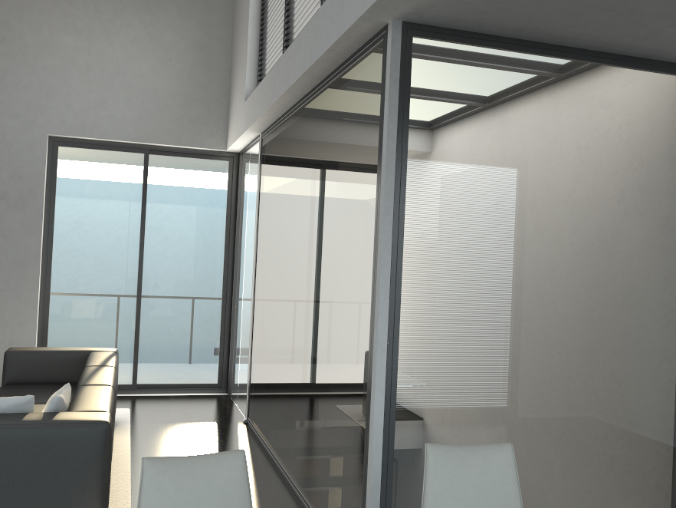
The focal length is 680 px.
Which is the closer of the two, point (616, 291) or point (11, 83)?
point (616, 291)

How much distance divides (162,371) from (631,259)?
17.4 ft

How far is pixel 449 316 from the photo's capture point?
3298mm

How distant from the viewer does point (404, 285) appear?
3.23 m

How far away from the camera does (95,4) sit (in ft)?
23.2

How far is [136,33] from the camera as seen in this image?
7196 millimetres

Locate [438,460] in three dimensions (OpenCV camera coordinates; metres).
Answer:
(0.33, 0.68, 2.26)

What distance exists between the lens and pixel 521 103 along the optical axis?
341 cm

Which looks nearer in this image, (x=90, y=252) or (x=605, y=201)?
(x=605, y=201)

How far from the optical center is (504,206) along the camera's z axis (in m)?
3.38

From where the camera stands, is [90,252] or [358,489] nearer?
[358,489]

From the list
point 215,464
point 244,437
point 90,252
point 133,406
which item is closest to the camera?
point 215,464

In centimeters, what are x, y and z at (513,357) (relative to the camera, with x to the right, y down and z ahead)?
(87, 52, 340)

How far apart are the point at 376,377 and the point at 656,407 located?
1602 mm

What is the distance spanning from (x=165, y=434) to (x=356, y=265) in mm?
3101

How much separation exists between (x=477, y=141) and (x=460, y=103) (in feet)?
0.66

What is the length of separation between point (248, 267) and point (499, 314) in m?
3.73

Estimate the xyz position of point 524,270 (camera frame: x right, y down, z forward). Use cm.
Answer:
(93, 8, 342)

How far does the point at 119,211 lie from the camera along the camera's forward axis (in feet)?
23.8

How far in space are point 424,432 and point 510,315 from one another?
716 mm

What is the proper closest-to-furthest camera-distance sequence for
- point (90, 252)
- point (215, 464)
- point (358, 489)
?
point (215, 464) → point (358, 489) → point (90, 252)

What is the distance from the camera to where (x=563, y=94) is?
3478 mm

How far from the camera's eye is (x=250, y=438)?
579 cm
